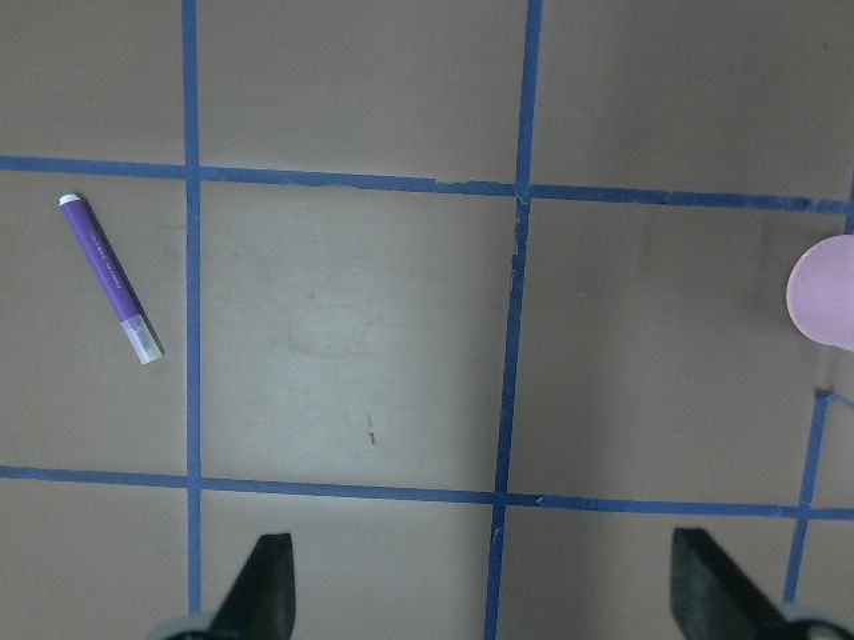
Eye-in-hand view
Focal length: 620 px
Prompt: Seen in this image, does the purple pen at (102, 260) lie left or right of the gripper?
Response: left

Prompt: The pink cup at (819, 294): which way does the purple pen at (102, 260) have to move to get there, right or left?
Response: right

Prompt: Quick question: up or down in the image to get the gripper away from the pink cup at (819, 294)?
Response: down

Prompt: Should the gripper go down or up in the frame to widen its gap from the purple pen at (102, 260)?
Response: down

